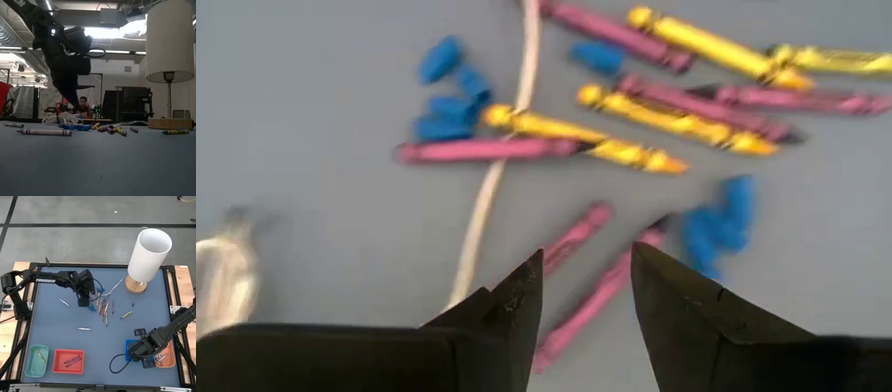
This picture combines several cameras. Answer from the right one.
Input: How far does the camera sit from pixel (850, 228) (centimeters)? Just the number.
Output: 16.0
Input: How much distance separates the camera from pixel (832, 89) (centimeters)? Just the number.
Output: 16.7
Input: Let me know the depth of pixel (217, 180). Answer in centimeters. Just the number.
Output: 16.2
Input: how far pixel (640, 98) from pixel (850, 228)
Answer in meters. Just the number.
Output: 0.113
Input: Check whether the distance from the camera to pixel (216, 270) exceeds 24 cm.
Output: No
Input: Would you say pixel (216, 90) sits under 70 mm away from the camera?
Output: No
